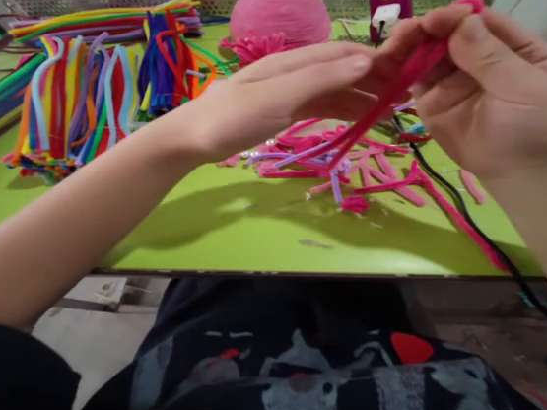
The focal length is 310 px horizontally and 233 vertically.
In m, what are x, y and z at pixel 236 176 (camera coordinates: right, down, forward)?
(-0.040, -0.041, 0.320)

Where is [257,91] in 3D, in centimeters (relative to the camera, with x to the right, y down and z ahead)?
(-0.8, -7.3, 14.1)

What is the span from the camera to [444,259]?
0.264m

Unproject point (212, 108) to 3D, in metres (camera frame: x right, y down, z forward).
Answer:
(-0.031, -0.065, 0.149)

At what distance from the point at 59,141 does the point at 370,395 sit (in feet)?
1.224

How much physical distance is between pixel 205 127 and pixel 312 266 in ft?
0.583

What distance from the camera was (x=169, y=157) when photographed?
0.541 ft

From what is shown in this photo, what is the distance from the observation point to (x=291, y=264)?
26.6cm

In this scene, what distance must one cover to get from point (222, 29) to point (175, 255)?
557 mm

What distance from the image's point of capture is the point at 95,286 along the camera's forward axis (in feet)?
3.500

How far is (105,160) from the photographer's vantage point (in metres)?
0.167

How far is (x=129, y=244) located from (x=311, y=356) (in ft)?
0.679

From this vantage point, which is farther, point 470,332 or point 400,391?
point 470,332

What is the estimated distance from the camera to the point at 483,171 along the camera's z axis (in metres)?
0.194

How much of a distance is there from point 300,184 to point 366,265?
11.6 centimetres

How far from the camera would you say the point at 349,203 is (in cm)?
28.6

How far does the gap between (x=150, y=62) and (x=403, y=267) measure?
1.474 feet

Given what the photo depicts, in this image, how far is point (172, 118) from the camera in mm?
159

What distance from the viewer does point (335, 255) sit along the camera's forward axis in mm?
269
